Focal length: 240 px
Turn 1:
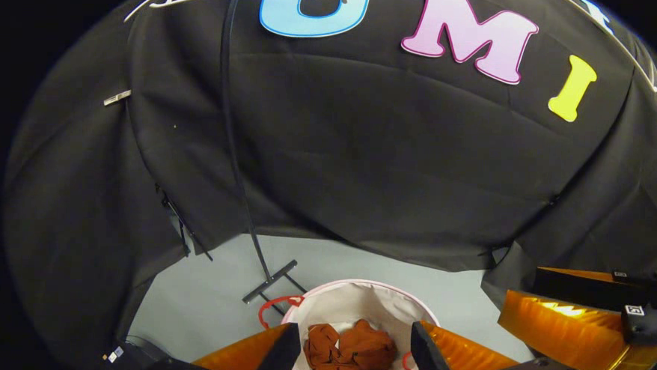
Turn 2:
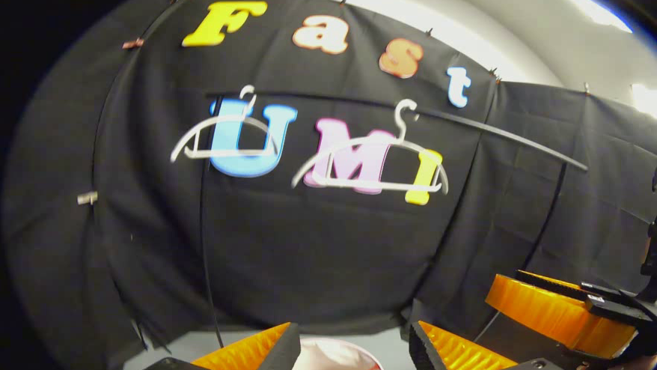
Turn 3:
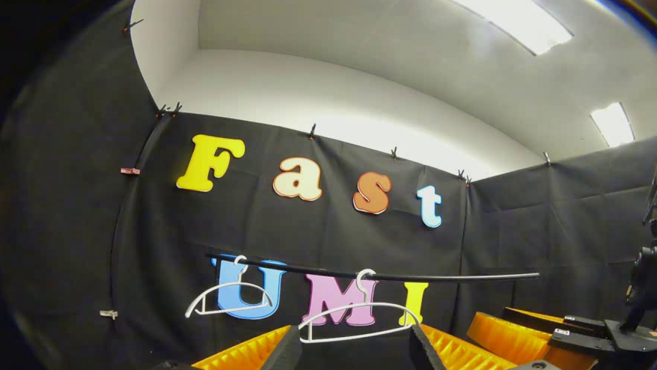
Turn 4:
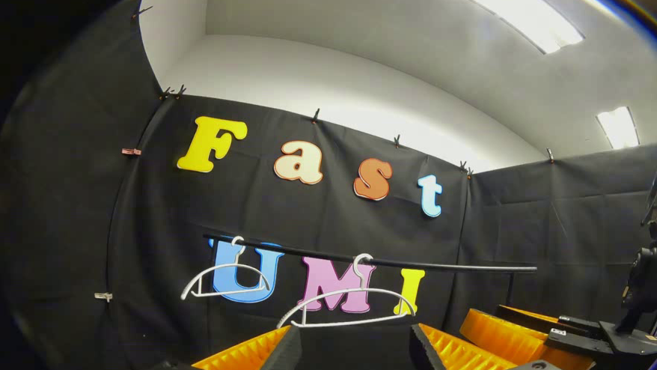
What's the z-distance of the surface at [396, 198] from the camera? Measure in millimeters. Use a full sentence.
Seen from the camera, the surface at [396, 198] lies at a depth of 1186mm.
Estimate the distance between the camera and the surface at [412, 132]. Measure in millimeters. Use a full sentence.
The distance between the lens and the surface at [412, 132] is 1794mm.
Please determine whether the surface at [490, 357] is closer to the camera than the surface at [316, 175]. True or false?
True
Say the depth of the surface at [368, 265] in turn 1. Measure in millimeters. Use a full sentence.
The surface at [368, 265] in turn 1 has a depth from the camera of 1067mm.
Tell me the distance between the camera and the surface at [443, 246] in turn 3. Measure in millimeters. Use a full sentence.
The surface at [443, 246] in turn 3 lies at roughly 1043mm from the camera.
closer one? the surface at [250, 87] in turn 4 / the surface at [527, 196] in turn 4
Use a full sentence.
The surface at [250, 87] in turn 4 and the surface at [527, 196] in turn 4 differ in depth, and the closer of them is the surface at [527, 196] in turn 4.
